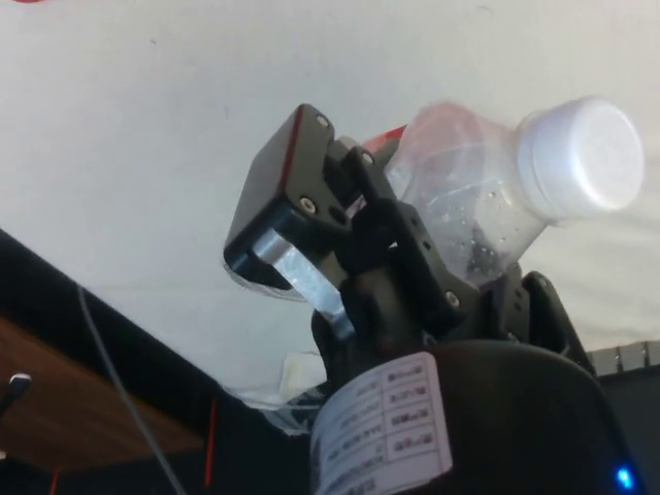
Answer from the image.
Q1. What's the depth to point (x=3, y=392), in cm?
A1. 105.6 cm

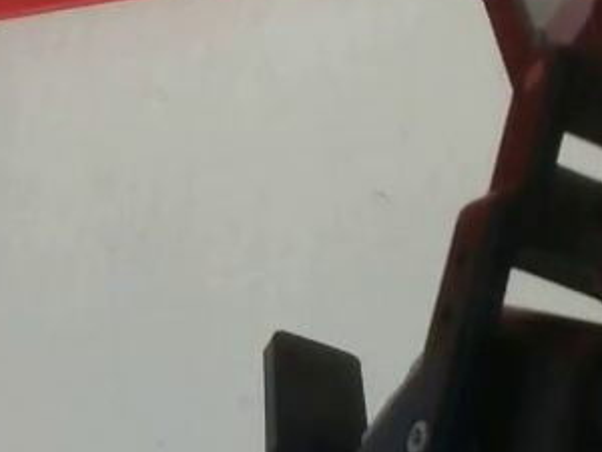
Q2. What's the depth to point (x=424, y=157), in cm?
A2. 64.4 cm

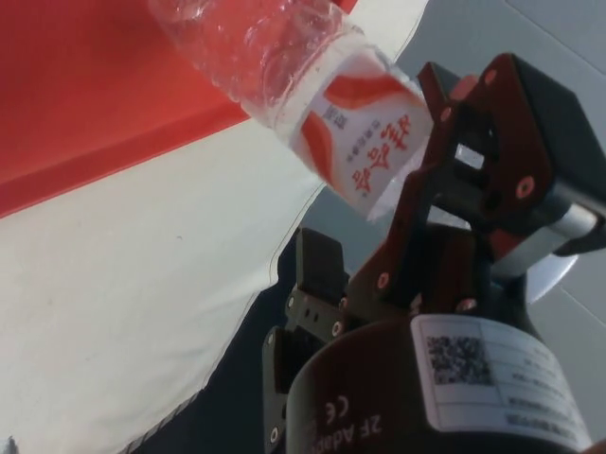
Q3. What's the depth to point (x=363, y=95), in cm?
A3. 23.1 cm

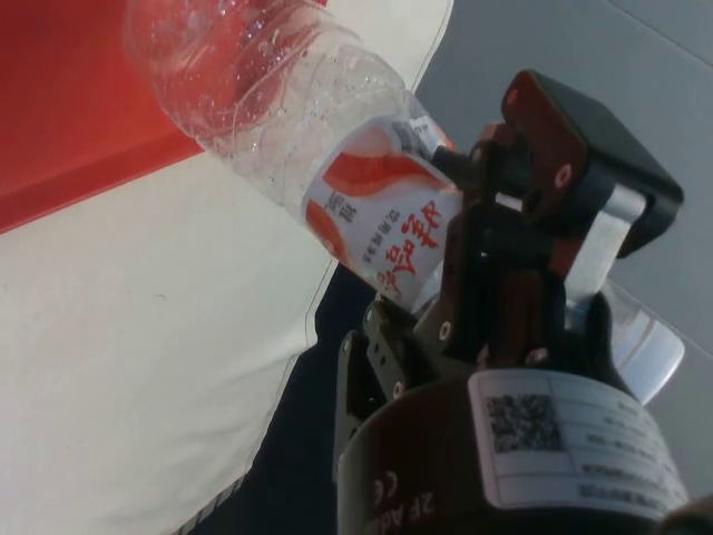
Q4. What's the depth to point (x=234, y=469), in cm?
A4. 102.9 cm

